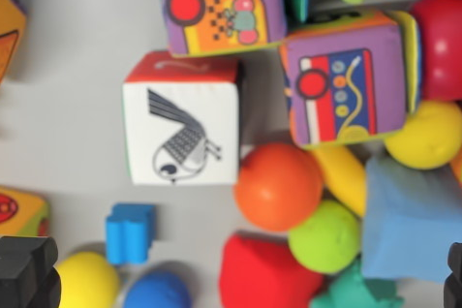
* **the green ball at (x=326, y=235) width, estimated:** 59 millimetres
